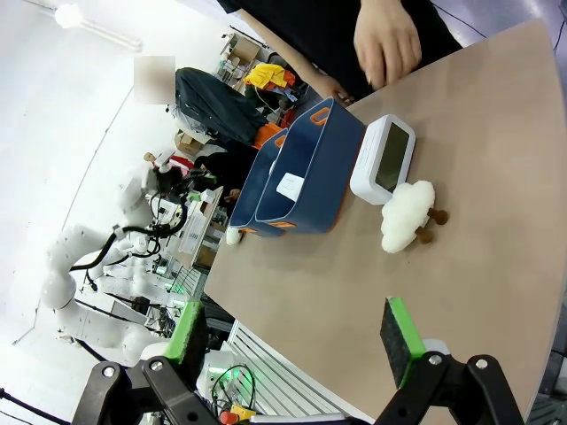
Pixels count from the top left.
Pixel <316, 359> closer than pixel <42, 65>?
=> Yes
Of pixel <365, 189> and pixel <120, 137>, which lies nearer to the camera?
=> Pixel <365, 189>
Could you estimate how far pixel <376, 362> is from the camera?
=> Roughly 38.0 cm
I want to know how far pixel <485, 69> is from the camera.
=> Roughly 39.2 cm
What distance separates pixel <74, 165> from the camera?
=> Roughly 405.5 cm
